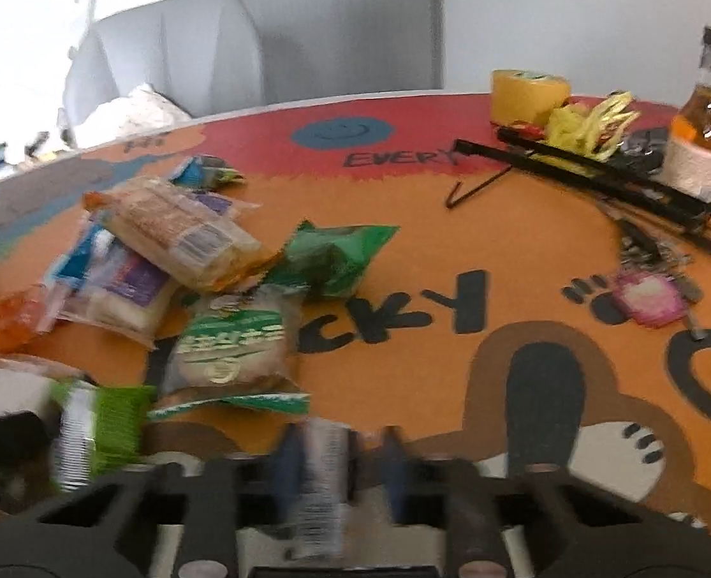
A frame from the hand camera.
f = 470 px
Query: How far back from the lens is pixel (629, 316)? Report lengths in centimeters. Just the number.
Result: 21.4
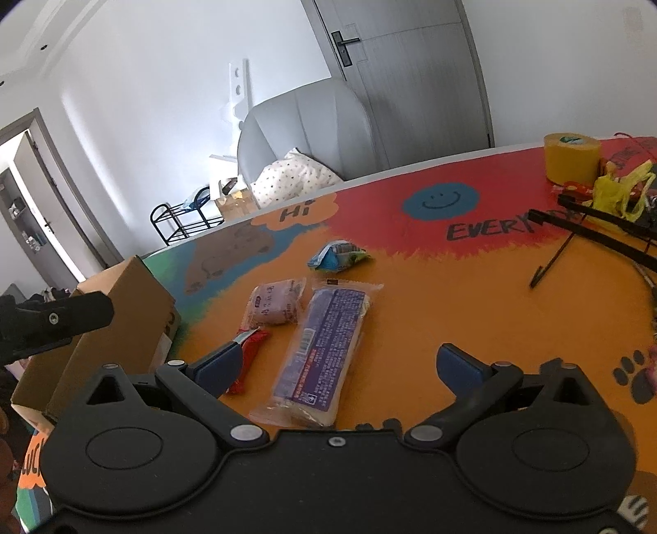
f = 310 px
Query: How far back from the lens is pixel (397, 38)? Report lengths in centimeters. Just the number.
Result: 134.5
